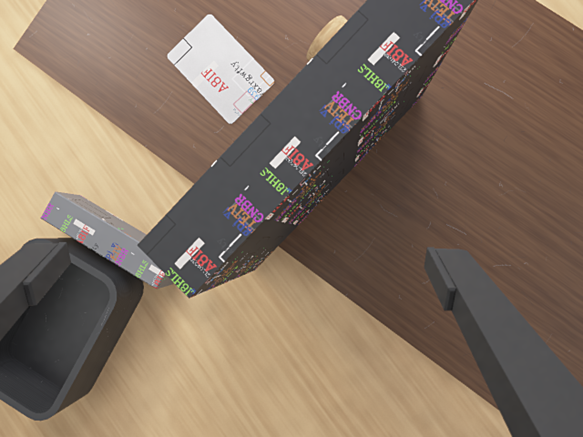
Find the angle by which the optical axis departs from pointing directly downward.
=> 6°
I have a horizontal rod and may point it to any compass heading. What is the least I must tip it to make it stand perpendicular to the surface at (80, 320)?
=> 90°
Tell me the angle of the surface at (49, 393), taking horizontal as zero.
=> 90°
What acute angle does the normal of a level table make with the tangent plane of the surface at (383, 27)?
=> 90°
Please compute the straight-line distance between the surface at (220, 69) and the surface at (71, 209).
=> 172 millimeters
